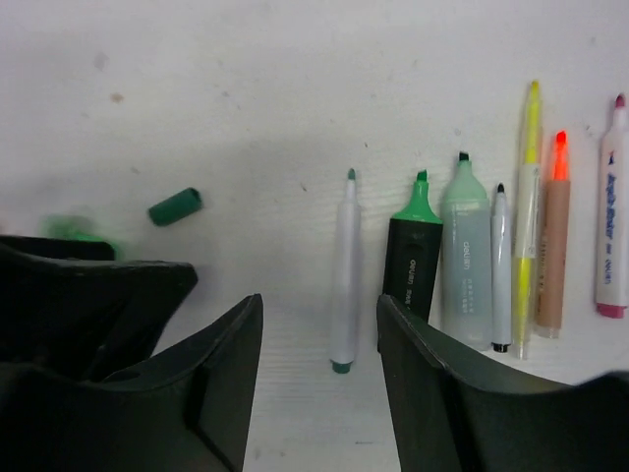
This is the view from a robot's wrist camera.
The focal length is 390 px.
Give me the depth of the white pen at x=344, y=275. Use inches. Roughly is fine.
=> It's about 9 inches away.
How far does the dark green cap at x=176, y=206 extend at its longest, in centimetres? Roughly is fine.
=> Maybe 3 centimetres.
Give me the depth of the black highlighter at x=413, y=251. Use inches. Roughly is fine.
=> 8 inches.
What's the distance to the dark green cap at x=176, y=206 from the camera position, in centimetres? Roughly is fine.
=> It's about 23 centimetres away.
